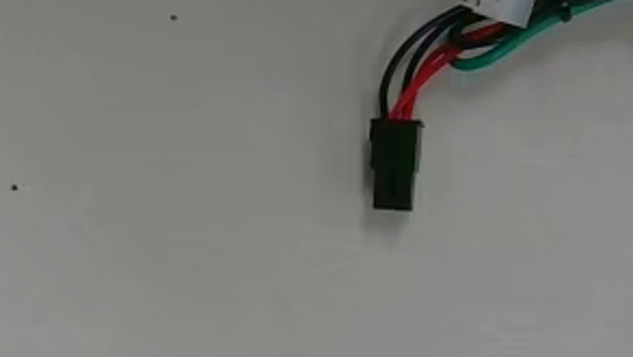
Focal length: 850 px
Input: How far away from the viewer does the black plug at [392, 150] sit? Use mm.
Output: 238 mm.
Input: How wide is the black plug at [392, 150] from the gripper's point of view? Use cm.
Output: 1.3 cm.
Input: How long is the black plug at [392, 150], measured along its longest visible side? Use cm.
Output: 2.5 cm.
